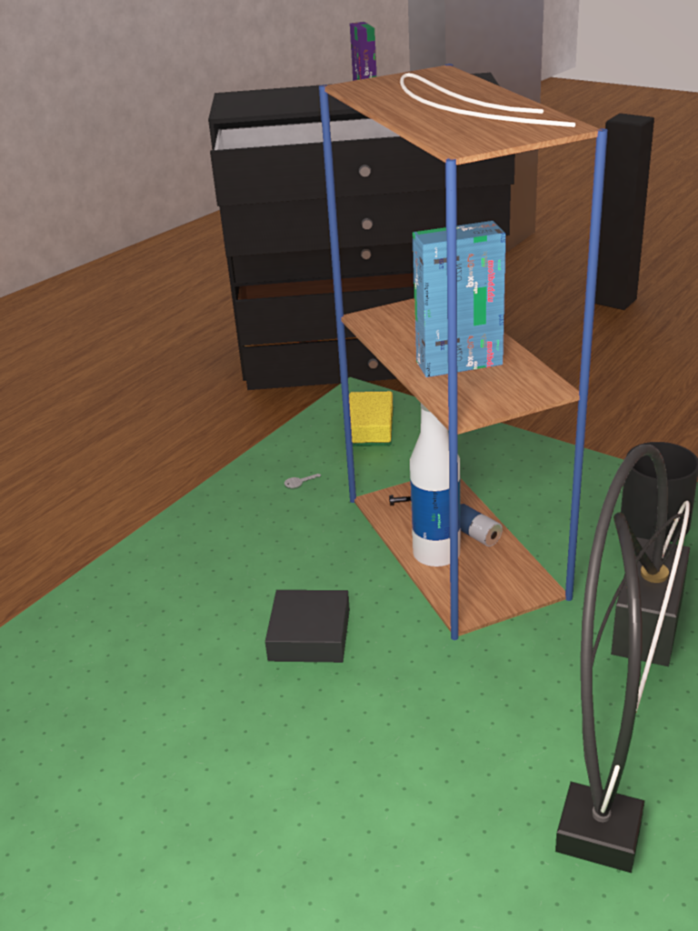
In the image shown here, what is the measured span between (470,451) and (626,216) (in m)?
1.95

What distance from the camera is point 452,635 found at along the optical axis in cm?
120.5

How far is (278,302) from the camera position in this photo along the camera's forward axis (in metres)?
2.90

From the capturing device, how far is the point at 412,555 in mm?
1333

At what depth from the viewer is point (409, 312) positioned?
4.233 ft

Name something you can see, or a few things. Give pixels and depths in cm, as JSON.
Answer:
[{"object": "box", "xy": [308, 626], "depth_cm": 119.4}, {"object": "battery", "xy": [479, 525], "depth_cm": 132.7}]

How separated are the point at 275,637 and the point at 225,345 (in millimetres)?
2258

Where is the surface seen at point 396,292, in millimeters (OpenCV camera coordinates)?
(131, -477, 2897)

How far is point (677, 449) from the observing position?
4.405 feet

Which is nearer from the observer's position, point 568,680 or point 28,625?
point 568,680

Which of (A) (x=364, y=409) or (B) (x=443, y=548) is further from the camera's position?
(A) (x=364, y=409)

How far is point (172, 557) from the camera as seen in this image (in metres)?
1.37

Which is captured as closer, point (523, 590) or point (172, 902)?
point (172, 902)

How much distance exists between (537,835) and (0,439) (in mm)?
2310

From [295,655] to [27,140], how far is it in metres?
2.98

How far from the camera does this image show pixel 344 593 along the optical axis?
1.24 m

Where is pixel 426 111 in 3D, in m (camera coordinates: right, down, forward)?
(0.076, -0.348, 1.034)

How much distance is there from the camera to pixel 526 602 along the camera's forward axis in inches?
49.05
